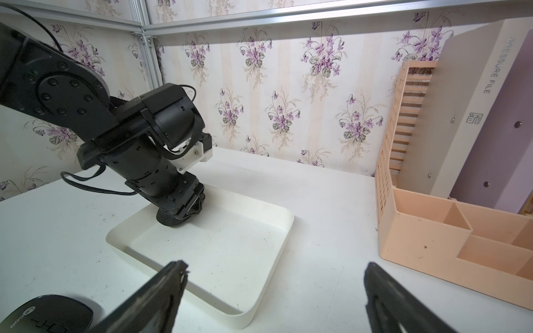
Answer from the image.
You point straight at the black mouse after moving 261 mm left and 162 mm down.
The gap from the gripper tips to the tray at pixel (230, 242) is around 262 mm.
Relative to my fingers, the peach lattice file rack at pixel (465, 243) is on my right.
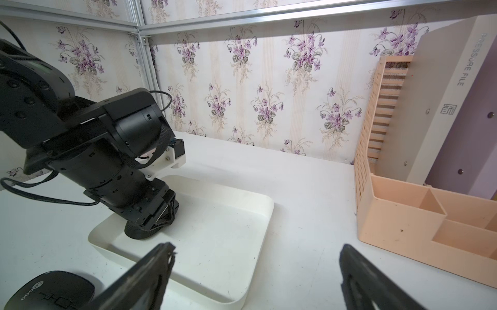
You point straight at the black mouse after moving 256 mm left and 165 mm down.
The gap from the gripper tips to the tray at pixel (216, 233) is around 250 mm.
